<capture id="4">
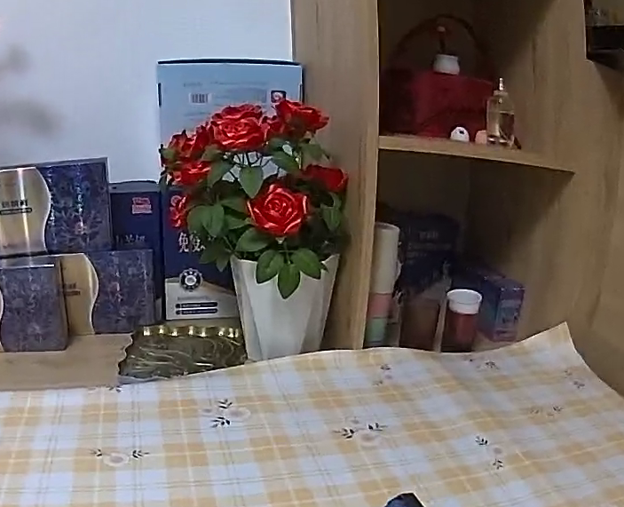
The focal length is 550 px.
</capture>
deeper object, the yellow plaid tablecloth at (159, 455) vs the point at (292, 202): point at (292, 202)
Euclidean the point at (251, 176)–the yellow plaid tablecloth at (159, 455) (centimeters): 37.6
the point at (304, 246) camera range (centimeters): 77.3
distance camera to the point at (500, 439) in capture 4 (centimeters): 68.5
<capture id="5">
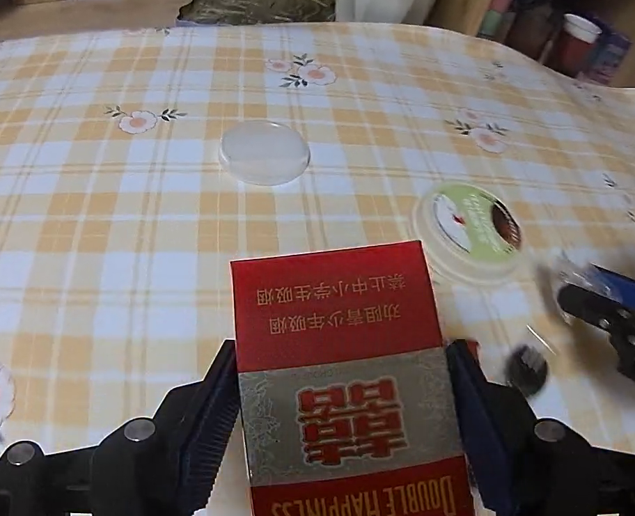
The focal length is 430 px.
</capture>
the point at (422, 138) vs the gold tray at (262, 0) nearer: point at (422, 138)
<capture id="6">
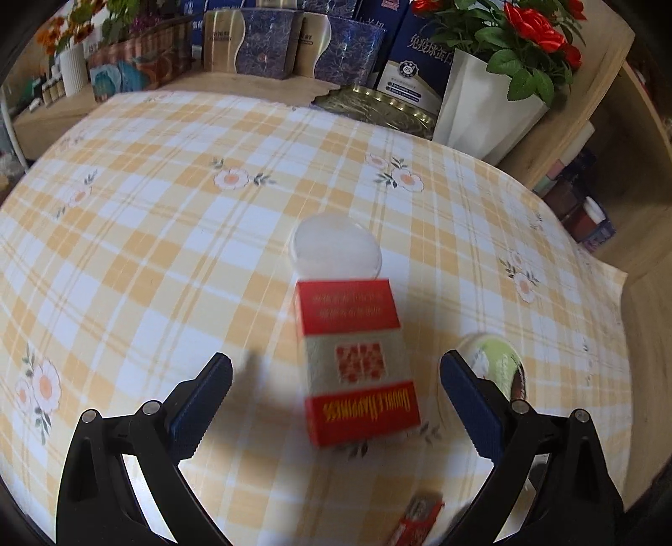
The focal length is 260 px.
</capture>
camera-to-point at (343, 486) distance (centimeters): 11.0
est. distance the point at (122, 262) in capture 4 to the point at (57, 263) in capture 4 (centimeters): 11.5
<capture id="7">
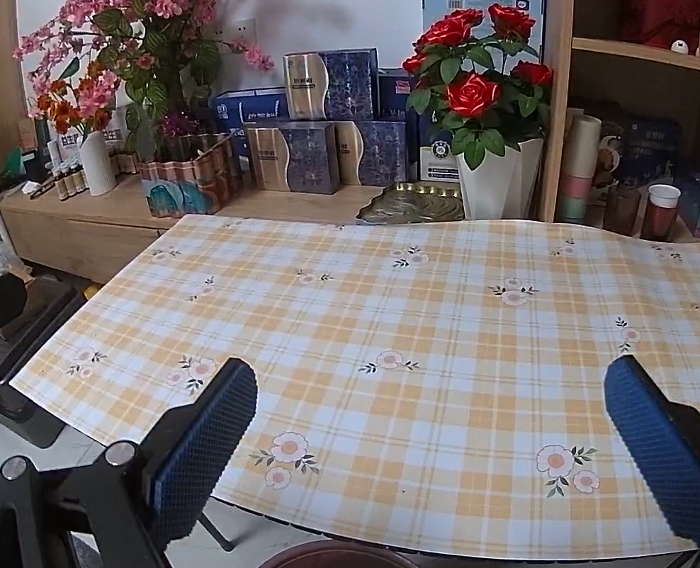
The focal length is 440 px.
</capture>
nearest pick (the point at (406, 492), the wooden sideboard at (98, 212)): point at (406, 492)
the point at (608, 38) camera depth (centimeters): 73.3
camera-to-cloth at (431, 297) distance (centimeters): 61.4
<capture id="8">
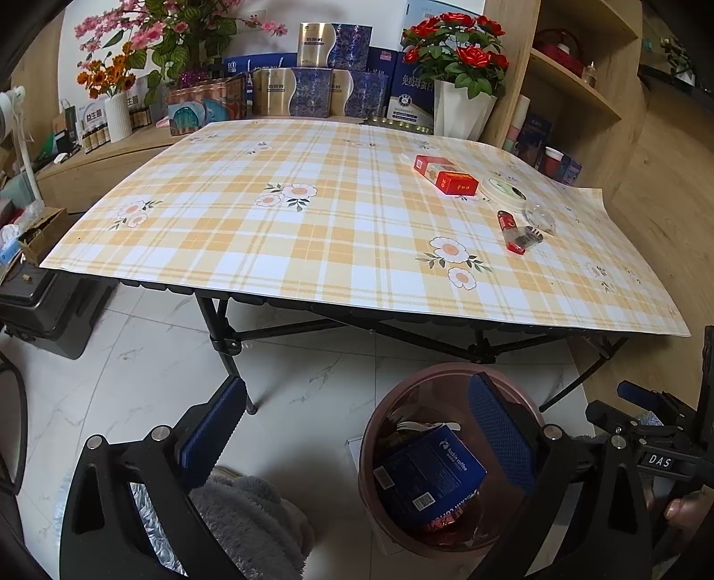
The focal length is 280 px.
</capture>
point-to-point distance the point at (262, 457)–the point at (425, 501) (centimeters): 37.4
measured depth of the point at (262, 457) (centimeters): 50.7
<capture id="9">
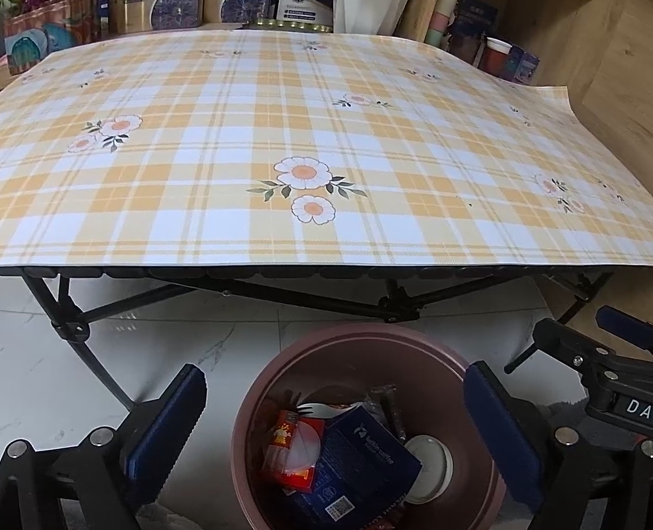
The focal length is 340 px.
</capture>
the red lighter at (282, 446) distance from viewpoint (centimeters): 33.3
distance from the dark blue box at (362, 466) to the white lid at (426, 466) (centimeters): 8.2
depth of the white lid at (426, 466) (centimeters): 35.4
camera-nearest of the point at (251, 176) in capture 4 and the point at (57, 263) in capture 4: point at (251, 176) in capture 4
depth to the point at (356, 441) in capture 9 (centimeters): 36.8
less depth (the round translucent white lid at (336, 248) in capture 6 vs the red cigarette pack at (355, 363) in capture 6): red cigarette pack
